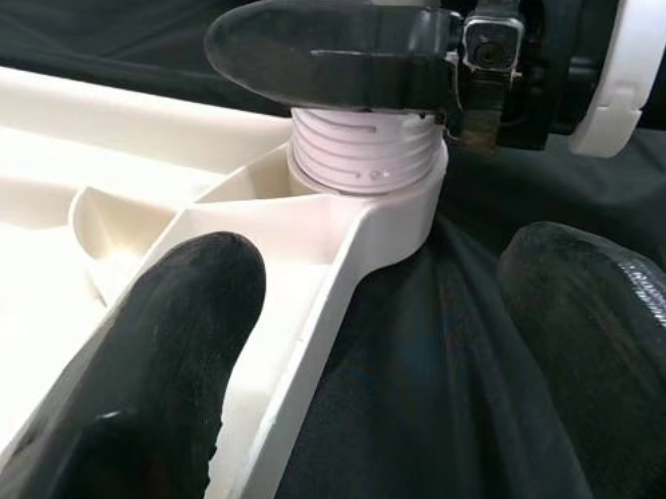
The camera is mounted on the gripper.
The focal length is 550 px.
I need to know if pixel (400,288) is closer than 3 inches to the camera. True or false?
False
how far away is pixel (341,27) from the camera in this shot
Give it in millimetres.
112 millimetres
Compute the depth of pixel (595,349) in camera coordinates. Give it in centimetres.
7.1 centimetres
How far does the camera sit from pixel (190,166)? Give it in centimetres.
19.9 centimetres
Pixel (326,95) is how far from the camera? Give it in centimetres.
12.2 centimetres
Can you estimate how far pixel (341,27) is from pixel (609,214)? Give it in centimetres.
13.9 centimetres
